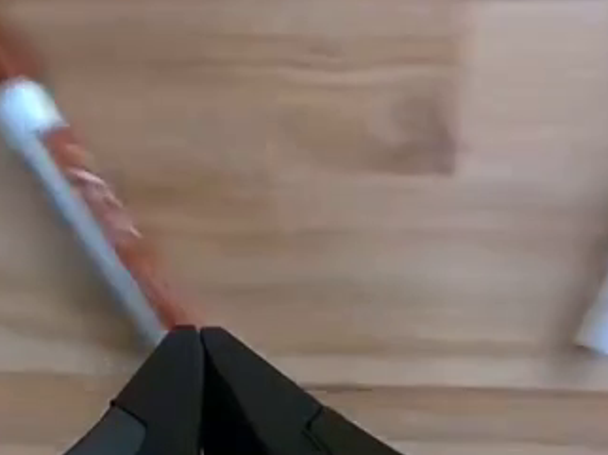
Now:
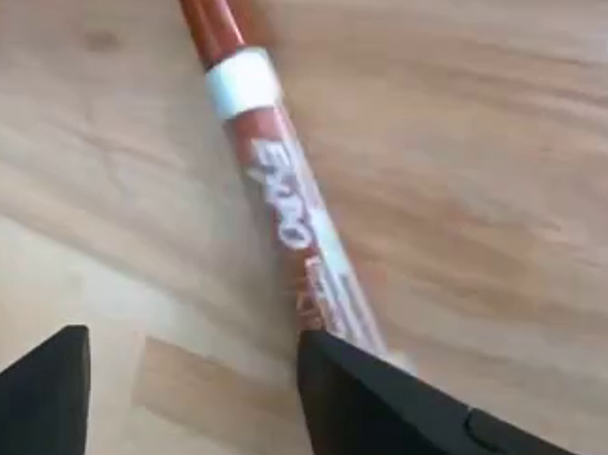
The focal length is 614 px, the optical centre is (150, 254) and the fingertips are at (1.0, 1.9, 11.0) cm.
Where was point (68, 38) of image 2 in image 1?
out of view
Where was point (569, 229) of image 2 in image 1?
[295, 168]
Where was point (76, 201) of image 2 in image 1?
out of view
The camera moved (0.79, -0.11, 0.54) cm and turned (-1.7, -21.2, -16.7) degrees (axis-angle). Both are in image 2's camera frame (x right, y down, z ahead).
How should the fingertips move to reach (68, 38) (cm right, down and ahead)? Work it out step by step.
Same point in image 1: out of view, so can't triangulate
Estimated depth: about 14.0 cm
Right of the camera = (x - centre x) * depth / focal length = (68 - 150) * 14.0 / 614 = -1.9 cm
Down from the camera = (y - centre y) * depth / focal length = (38 - 254) * 14.0 / 614 = -4.9 cm
From the fingertips = (right, down, depth) - fingertips = (-1.9, -4.9, 14.0) - (1.0, 1.9, 11.0) = (-2.9, -6.8, 3.0) cm
If I closed now, would that point be between the fingertips? no
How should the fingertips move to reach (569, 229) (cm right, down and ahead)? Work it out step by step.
Same point in image 1: (295, 168)
Lens distortion: small, but the parallax is too slight for a reliable depth
Estimated depth: about 10.3 cm
Right of the camera = (x - centre x) * depth / focal length = (569 - 150) * 10.3 / 614 = 7.0 cm
Down from the camera = (y - centre y) * depth / focal length = (229 - 254) * 10.3 / 614 = -0.4 cm
From the fingertips = (right, down, depth) - fingertips = (7.0, -0.4, 10.3) - (1.0, 1.9, 11.0) = (6.0, -2.3, -0.7) cm
If I closed now, would that point be between the fingertips? no
